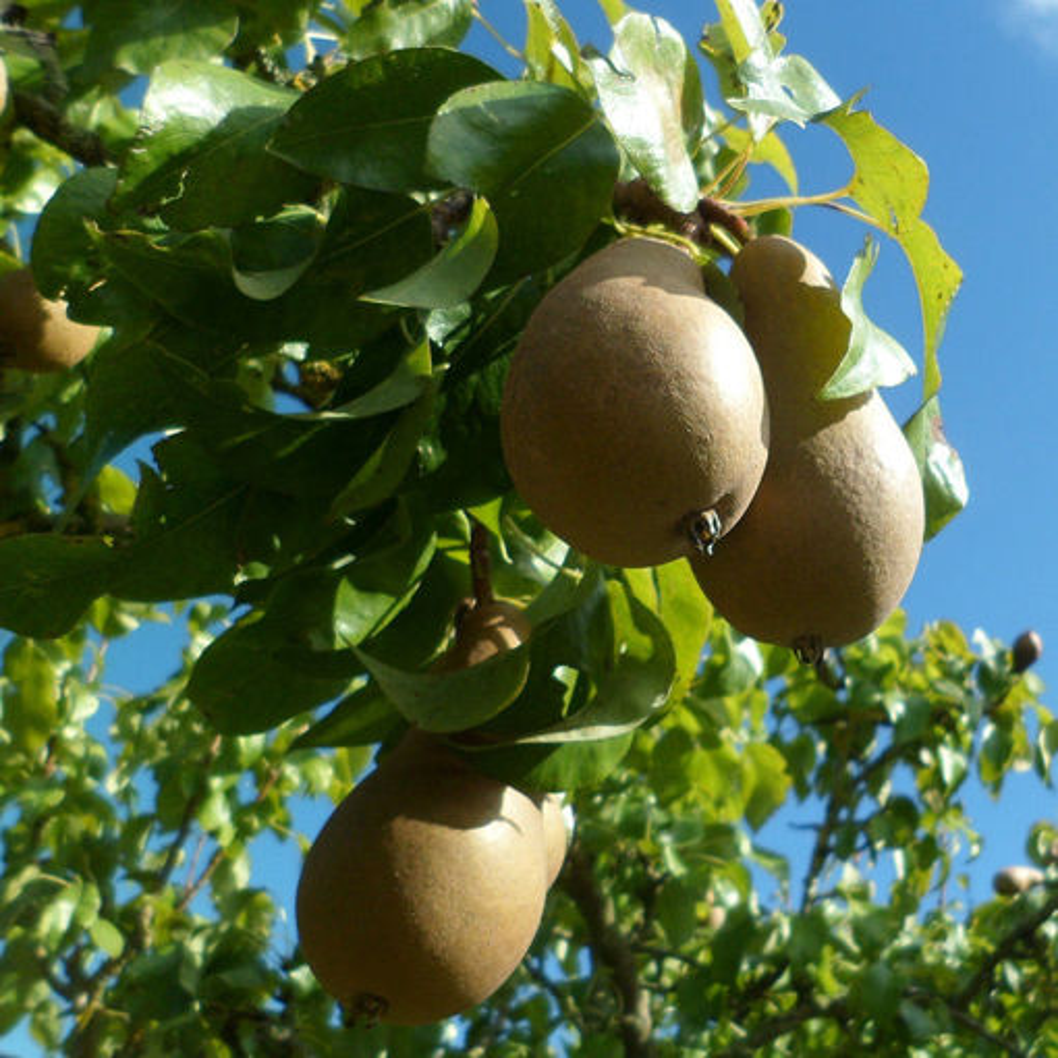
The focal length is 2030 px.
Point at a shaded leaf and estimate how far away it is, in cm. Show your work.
Pixel: (376, 117)
Opposite edges: (289, 160), (482, 63)
Span in pixels = sqrt((482 - 289)^2 + (160 - 63)^2) = 216 px
True span ≈ 5.8 cm
Depth = focal length * true span / span in pixels = 2030 * 5.8 / 216 = 54.5 cm
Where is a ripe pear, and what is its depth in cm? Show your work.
Pixel: (816, 474)
Opposite edges: (799, 245), (824, 648)
Span in pixels = sqrt((824 - 799)^2 + (648 - 245)^2) = 404 px
True span ≈ 10.2 cm
Depth = focal length * true span / span in pixels = 2030 * 10.2 / 404 = 51.3 cm
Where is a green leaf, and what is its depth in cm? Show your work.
Pixel: (901, 218)
Opposite edges: (849, 104), (938, 386)
Span in pixels = sqrt((938 - 849)^2 + (386 - 104)^2) = 296 px
True span ≈ 8.0 cm
Depth = focal length * true span / span in pixels = 2030 * 8.0 / 296 = 54.9 cm
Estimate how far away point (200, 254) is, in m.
0.557
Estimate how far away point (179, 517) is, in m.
0.590
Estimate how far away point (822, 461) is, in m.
0.511
